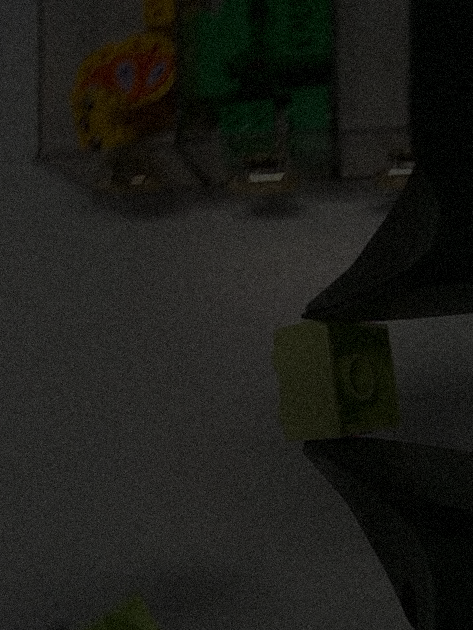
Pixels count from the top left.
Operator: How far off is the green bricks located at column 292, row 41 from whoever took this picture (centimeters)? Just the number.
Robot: 27.4
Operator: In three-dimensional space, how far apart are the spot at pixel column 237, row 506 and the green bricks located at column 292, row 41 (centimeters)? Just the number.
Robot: 26.4
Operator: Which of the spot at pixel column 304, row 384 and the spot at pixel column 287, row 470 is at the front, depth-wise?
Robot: spot at pixel column 304, row 384
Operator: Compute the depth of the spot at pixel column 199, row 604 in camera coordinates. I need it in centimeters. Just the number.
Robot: 31.1
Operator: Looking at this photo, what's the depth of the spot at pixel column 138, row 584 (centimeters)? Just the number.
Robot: 32.0
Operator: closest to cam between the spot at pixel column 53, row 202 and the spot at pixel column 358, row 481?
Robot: spot at pixel column 358, row 481
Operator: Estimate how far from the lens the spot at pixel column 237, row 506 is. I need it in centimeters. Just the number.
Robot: 31.0
